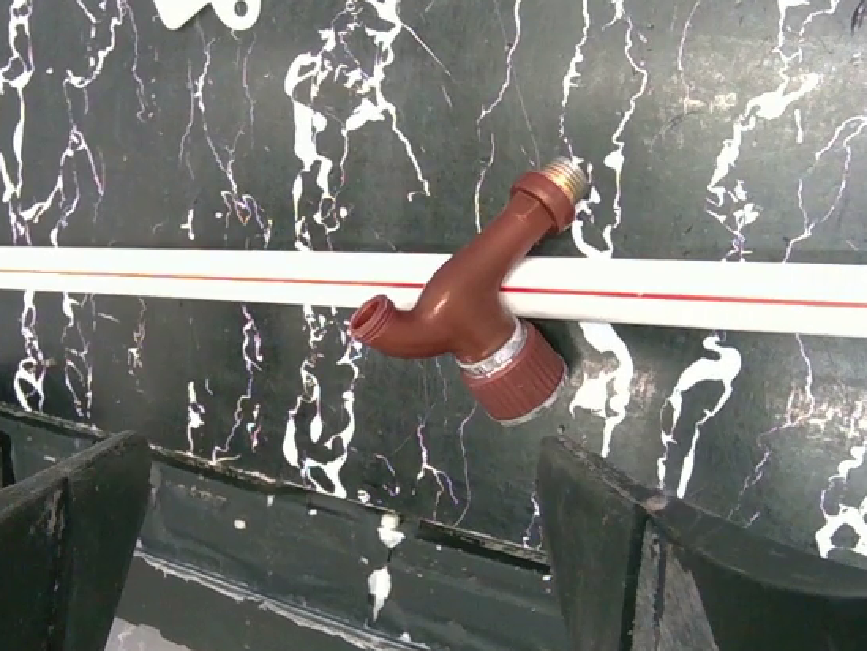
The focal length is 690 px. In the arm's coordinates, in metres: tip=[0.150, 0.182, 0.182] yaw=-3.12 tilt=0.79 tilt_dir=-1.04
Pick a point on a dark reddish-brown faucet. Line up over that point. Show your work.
Dark reddish-brown faucet: at (460, 323)
Going straight down, the gripper lands at: (498, 353)
Error right in the image: about -0.013 m
Error up in the image: about 0.011 m
Image right, in the arm's axes = (cos(yaw), sin(yaw)) = (cos(-3.12), sin(-3.12)) = (-1.000, -0.022)
Image up, in the arm's axes = (-sin(yaw), cos(yaw)) = (0.022, -1.000)
Move = error right * image right + error up * image up = -0.013 * (-1.000, -0.022) + 0.011 * (0.022, -1.000) = (0.013, -0.011) m
New position = tip + move = (0.150, 0.182) + (0.013, -0.011) = (0.163, 0.171) m
Distance to move = sqrt(0.013^2 + (-0.011)^2) = 0.017 m
Lined up before moving (within 0.02 m)? 0.017 < 0.02, so yes
